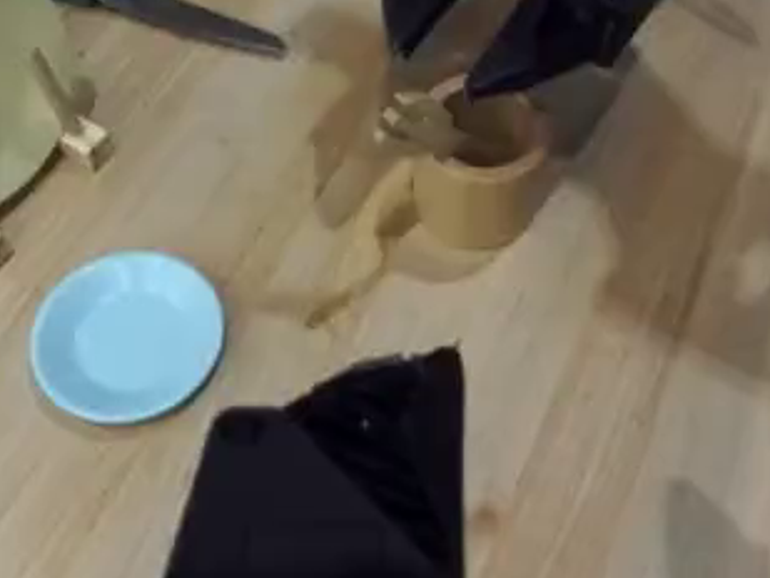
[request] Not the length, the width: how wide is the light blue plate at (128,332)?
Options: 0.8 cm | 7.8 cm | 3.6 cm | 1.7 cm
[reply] 7.8 cm
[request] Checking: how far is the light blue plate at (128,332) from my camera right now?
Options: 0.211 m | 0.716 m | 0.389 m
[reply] 0.389 m
